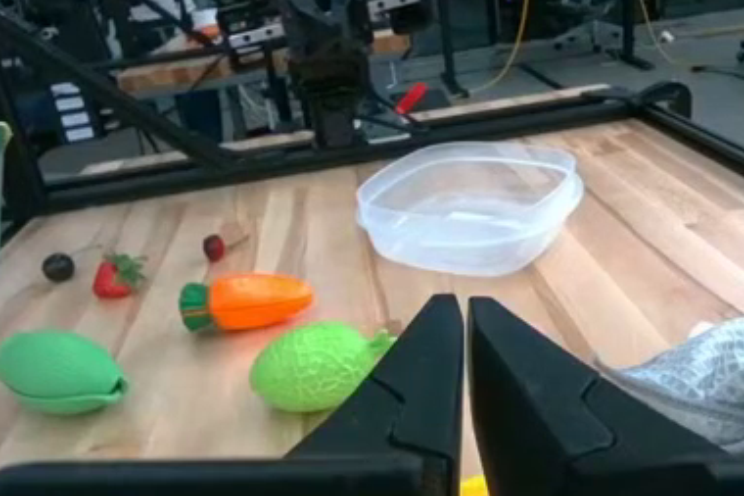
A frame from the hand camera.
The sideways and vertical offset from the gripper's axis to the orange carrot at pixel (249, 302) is 5 inches to the left and 6 inches down.
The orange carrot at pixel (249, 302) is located 14 inches from the end effector's fingertips.
